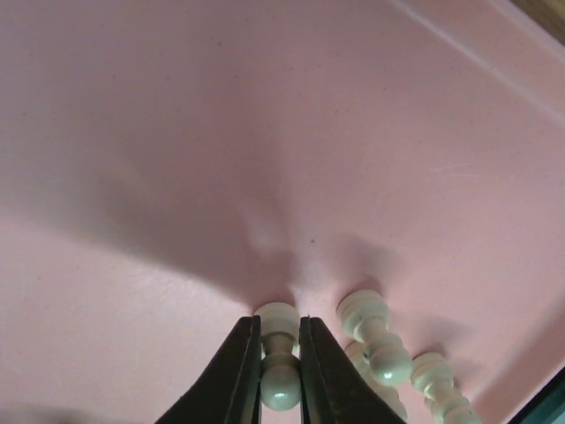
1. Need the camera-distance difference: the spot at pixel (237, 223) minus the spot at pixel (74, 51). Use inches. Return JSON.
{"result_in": 0.9}
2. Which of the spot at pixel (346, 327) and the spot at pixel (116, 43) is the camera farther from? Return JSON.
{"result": "spot at pixel (346, 327)"}
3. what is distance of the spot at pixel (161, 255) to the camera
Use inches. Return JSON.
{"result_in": 3.6}
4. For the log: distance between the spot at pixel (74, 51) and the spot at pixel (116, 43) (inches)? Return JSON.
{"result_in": 0.3}
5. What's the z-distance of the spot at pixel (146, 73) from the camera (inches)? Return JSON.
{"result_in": 2.9}
